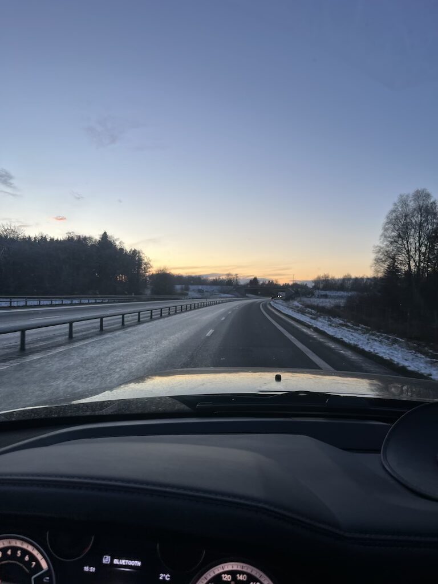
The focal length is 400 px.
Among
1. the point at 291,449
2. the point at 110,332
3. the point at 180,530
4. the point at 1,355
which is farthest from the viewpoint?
the point at 110,332

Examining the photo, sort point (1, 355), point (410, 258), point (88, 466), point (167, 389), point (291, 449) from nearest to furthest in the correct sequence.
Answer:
point (88, 466)
point (291, 449)
point (167, 389)
point (1, 355)
point (410, 258)

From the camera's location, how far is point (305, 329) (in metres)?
22.0

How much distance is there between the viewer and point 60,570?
58.6 inches

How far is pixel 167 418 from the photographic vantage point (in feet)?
9.95

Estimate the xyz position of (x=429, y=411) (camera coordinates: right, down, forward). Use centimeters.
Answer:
(105, 60, 201)

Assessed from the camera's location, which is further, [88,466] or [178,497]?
[88,466]

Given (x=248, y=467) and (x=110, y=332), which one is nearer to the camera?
(x=248, y=467)

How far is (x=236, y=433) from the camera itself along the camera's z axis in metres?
2.76

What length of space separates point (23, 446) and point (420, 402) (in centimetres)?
295

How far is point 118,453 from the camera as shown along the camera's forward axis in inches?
79.4

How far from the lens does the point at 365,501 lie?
164 centimetres

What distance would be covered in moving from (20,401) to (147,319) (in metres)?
21.9

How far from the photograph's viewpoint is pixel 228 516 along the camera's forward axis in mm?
1439

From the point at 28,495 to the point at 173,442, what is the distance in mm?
993

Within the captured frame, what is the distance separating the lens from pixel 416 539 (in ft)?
4.65

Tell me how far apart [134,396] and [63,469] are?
185 centimetres

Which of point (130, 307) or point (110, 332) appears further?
point (130, 307)

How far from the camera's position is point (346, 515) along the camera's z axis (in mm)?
1519

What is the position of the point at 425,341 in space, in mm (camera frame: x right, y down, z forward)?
(11917, 2885, 23297)

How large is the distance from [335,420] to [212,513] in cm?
173

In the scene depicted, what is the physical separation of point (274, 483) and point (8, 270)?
73044 mm

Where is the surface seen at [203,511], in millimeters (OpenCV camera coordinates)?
(-57, 793, 1458)
